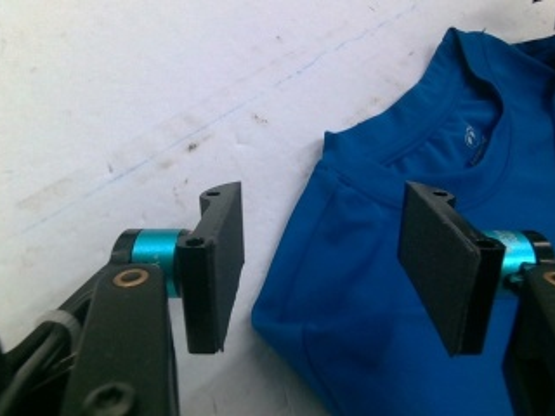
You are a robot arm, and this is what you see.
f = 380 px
Which is closer: the point at (188, 333), the shirt located at (443, 174)? Format: JSON
Answer:
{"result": "point at (188, 333)"}
How much distance separates the camera from the white sheet located at (78, 104), in cm? Format: JSON
Answer:
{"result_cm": 14.0}
So how far away from us is the point at (434, 32) in this picture, in cm? Format: JSON
Answer:
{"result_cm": 23.3}
what is distance of the point at (474, 229) to the camera
[cm] Format: JSON
Answer:
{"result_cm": 7.9}
Could you work out the distance between the point at (136, 117) and the shirt located at (443, 174), in cm? Format: JSON
Answer:
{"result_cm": 12.6}
The point at (467, 182) and the point at (267, 364): which of them is farther from the lens? Format: JSON
Answer:
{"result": "point at (467, 182)"}
I want to know how far the point at (71, 78) is from the camera. [cm] Format: JSON
Answer:
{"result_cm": 14.5}
